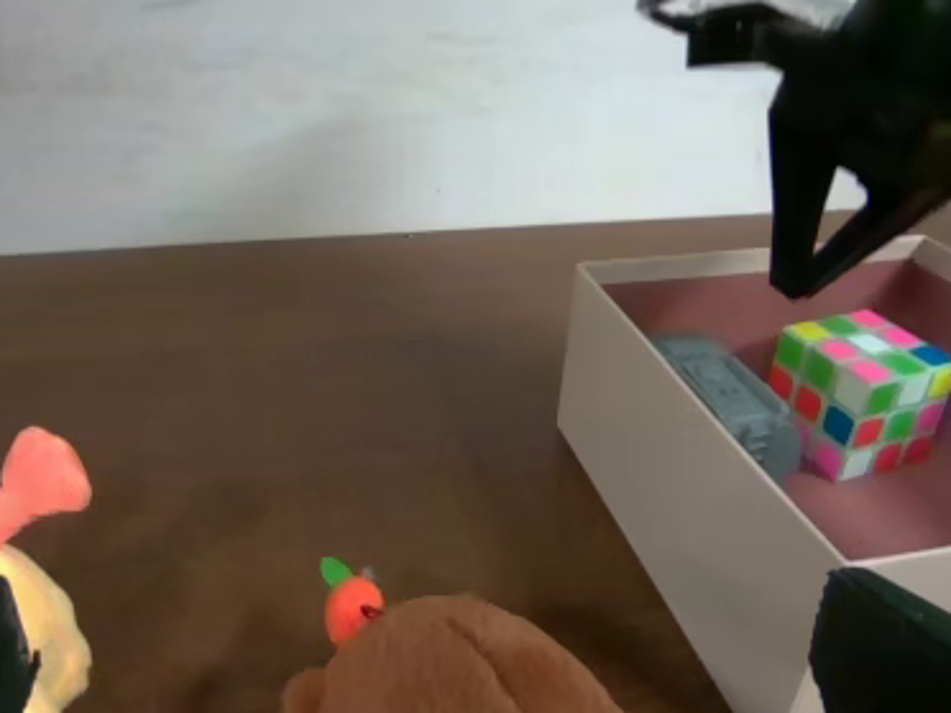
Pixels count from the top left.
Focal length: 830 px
Measured at the fingertips, my distance to the brown plush is 4 inches.
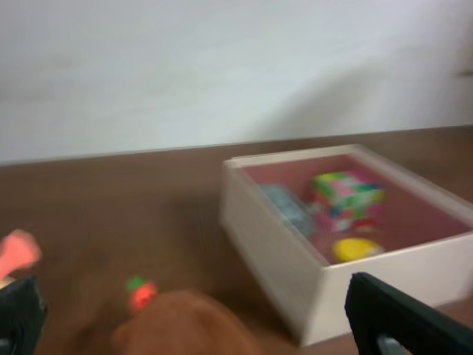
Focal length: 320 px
Measured at the fingertips, my distance to the brown plush is 4 inches.
